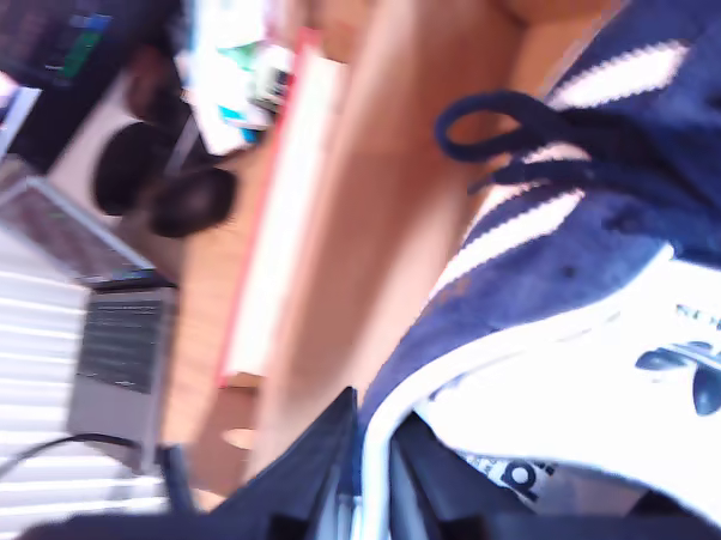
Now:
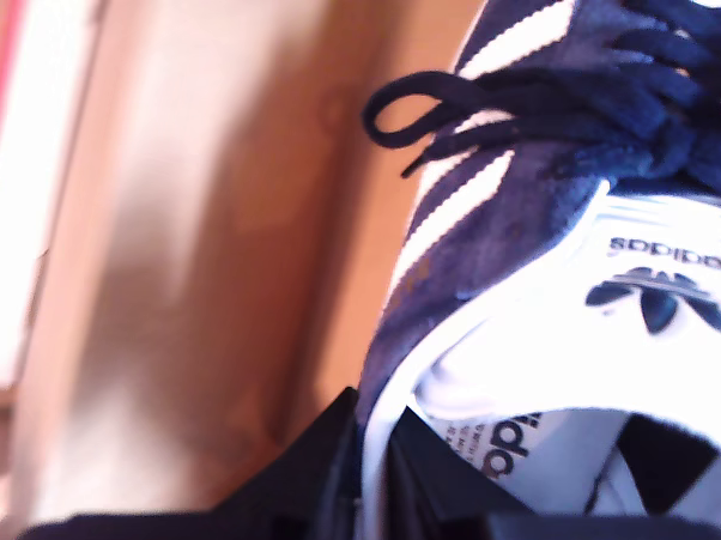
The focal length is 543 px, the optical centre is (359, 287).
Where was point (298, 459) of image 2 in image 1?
on the gripper
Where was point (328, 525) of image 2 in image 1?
on the gripper
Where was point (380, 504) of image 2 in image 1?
moved
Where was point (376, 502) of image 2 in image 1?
moved
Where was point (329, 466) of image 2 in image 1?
on the gripper
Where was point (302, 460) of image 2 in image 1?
on the gripper
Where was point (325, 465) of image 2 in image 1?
on the gripper
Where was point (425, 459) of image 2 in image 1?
on the gripper
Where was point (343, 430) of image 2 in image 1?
on the gripper
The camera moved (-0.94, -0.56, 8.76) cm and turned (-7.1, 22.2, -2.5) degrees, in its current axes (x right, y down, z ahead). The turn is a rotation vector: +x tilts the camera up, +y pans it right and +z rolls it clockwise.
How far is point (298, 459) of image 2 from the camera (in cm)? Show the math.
In image 1: it moves with the camera, so can't triangulate
Depth ≈ 9.4 cm
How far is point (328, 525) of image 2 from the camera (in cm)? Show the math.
In image 1: it moves with the camera, so can't triangulate
Depth ≈ 8.9 cm
